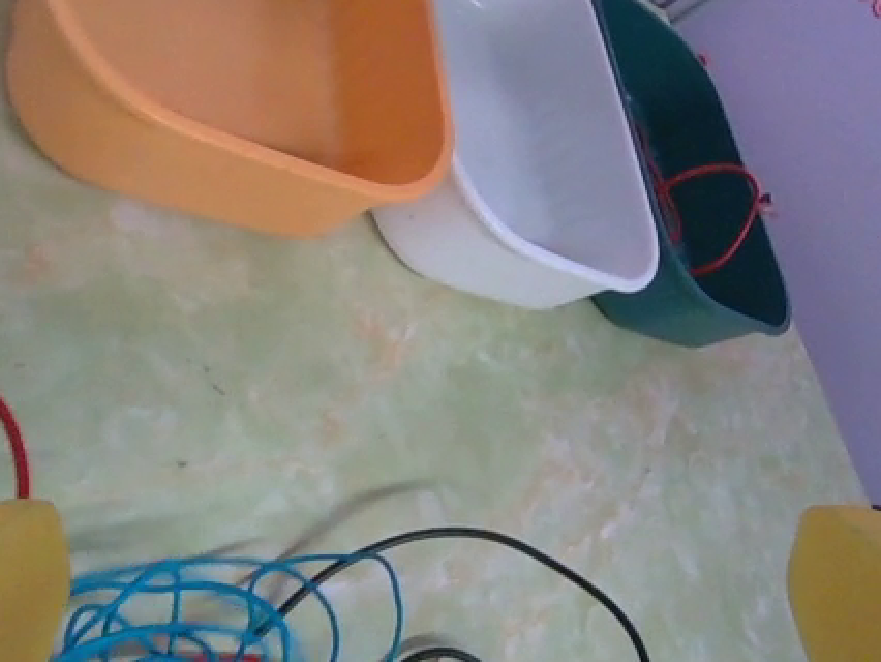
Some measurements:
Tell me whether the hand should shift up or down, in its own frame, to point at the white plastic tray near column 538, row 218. down
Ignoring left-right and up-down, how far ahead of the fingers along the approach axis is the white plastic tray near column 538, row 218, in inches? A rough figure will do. 14in
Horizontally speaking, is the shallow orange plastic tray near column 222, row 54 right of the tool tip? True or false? false
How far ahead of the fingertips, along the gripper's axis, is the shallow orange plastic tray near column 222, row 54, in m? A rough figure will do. 0.27m
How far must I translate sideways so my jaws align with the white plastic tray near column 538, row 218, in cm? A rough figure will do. right: 6cm
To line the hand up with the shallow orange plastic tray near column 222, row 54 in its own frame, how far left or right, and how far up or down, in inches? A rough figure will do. left: 4in and down: 1in
